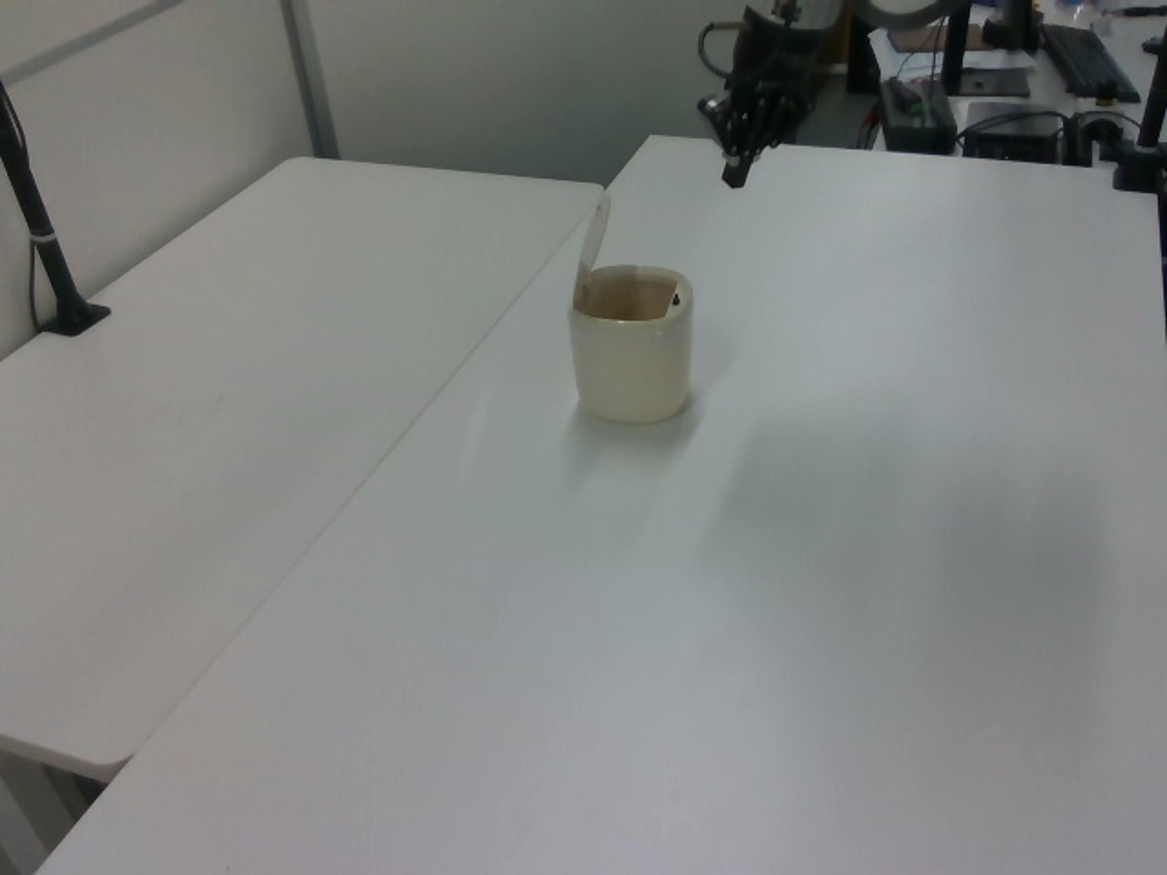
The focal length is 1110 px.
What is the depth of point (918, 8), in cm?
83.4
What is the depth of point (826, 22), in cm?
96.8
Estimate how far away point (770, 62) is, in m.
0.99
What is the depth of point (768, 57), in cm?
99.0
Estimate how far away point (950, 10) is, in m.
0.84
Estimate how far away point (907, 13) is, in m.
0.84
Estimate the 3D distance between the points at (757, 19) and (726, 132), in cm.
10.3
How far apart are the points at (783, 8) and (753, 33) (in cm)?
4.4
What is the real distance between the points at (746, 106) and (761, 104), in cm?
1.4
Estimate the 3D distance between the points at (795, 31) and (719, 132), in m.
0.11
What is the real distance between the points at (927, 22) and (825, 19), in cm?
13.2
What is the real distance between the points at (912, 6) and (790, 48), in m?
0.16
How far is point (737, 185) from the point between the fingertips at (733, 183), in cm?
1.2
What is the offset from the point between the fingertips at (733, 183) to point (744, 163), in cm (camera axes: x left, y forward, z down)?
-0.7, -2.9, -1.3
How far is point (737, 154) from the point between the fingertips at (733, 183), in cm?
4.2
